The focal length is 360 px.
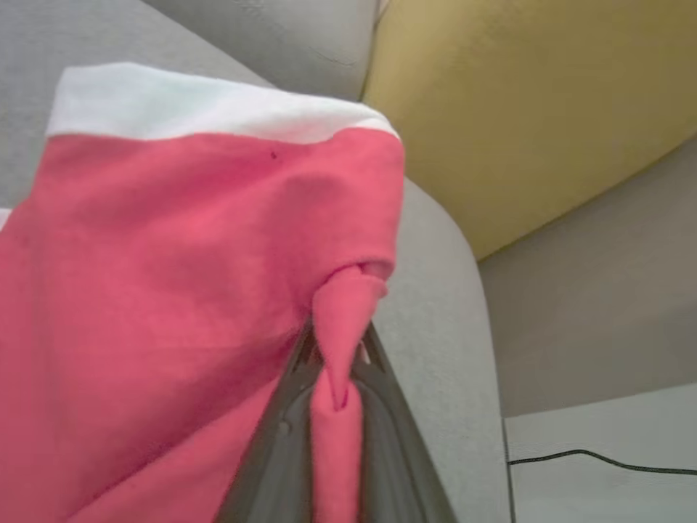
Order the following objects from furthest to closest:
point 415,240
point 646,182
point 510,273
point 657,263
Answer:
point 510,273, point 646,182, point 657,263, point 415,240

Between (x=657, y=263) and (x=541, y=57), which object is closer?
(x=541, y=57)

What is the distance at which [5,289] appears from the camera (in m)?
0.12

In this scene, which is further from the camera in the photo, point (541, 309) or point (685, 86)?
point (541, 309)

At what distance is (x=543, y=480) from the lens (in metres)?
0.60

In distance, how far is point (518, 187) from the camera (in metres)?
0.48

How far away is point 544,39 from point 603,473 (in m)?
0.63

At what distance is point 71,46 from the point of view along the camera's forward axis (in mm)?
204

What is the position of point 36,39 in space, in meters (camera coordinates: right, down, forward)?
(-0.171, -0.123, 0.191)

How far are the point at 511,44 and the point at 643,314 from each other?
0.33m

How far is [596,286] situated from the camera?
467 millimetres

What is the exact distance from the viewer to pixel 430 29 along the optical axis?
0.45 meters

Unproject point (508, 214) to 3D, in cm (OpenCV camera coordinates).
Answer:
(22.5, -6.5, 51.9)

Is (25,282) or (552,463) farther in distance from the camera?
(552,463)

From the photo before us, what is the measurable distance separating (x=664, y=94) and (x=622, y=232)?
164mm

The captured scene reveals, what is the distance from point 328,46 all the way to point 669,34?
14.21 inches

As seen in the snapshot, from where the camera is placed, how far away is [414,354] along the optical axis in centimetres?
25.2

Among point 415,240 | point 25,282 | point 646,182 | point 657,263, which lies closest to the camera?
point 25,282

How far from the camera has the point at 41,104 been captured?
0.564 feet

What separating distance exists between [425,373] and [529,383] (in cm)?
36.3

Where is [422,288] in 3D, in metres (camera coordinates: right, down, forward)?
(0.062, 0.023, 0.300)

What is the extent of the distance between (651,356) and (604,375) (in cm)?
7.0

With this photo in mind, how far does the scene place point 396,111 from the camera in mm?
459
